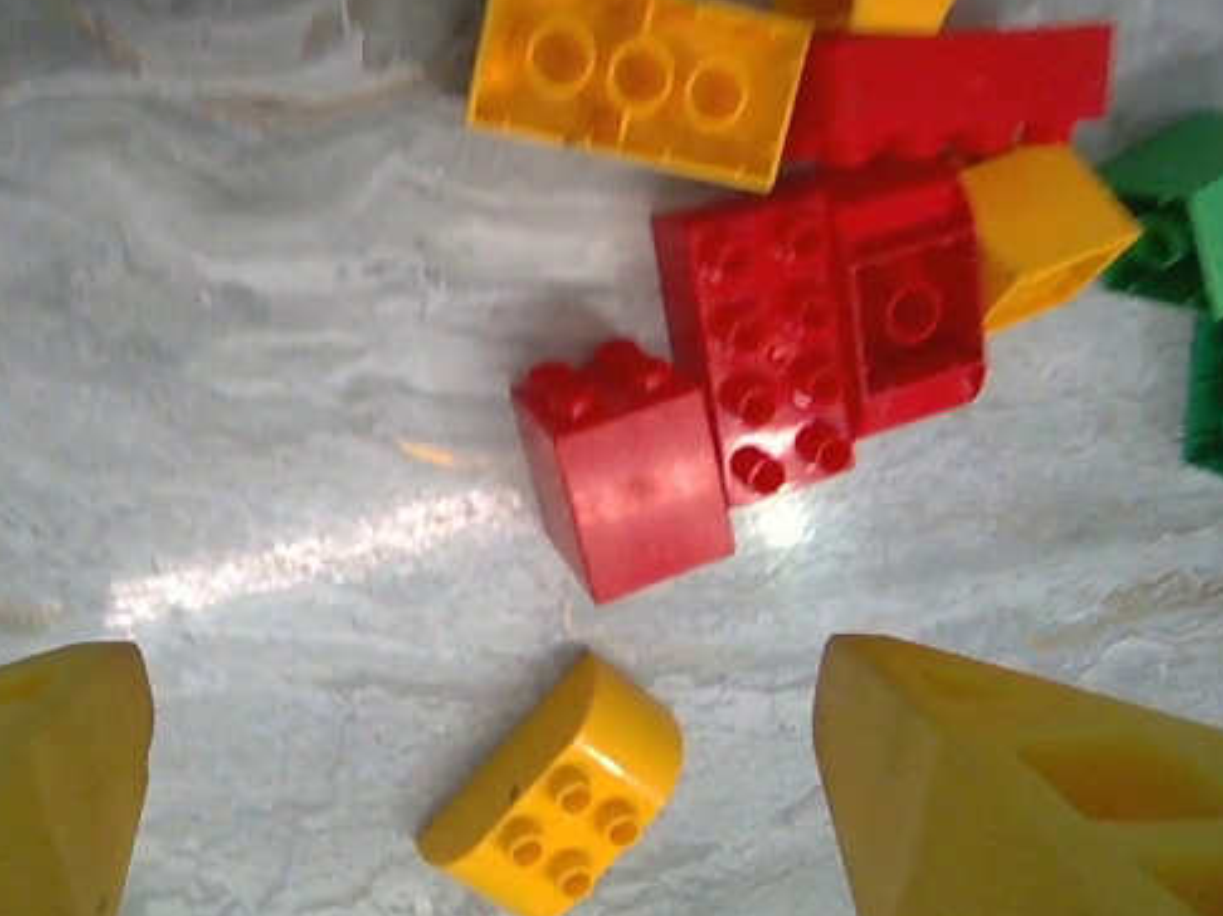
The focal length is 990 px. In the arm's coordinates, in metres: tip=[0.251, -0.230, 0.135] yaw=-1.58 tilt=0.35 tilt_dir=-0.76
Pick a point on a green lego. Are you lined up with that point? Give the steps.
Green lego: pixel (1189, 182)
Spot straight below the gripper: (340, 386)
Gap right in the image ≈ 0.183 m
Gap up in the image ≈ 0.041 m
Image right, in the arm's axes = (cos(yaw), sin(yaw)) = (cos(-1.58), sin(-1.58)) = (-0.009, -1.000)
Image up, in the arm's axes = (-sin(yaw), cos(yaw)) = (1.000, -0.009)
Move = gap right × image right + gap up × image up = 0.183 × (-0.009, -1.000) + 0.041 × (1.000, -0.009) = (0.039, -0.183) m
Goal = tip + move = (0.251, -0.230) + (0.039, -0.183) = (0.290, -0.413) m
Distance to move = √(0.039² + (-0.183)²) = 0.187 m
Lined up (within 0.02 m)? 0.187 ≥ 0.02, so no
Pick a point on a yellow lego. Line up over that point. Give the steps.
Yellow lego: pixel (580, 781)
Spot straight below the gripper: (340, 386)
Gap right in the image ≈ 0.049 m
Gap up in the image ≈ -0.090 m
Image right, in the arm's axes = (cos(yaw), sin(yaw)) = (cos(-1.58), sin(-1.58)) = (-0.009, -1.000)
Image up, in the arm's axes = (-sin(yaw), cos(yaw)) = (1.000, -0.009)
Move = gap right × image right + gap up × image up = 0.049 × (-0.009, -1.000) + (-0.090) × (1.000, -0.009) = (-0.090, -0.048) m
Goal = tip + move = (0.251, -0.230) + (-0.090, -0.048) = (0.161, -0.278) m
Distance to move = √((-0.090)² + (-0.048)²) = 0.102 m
Already lined up (within 0.02 m)? 0.102 ≥ 0.02, so no
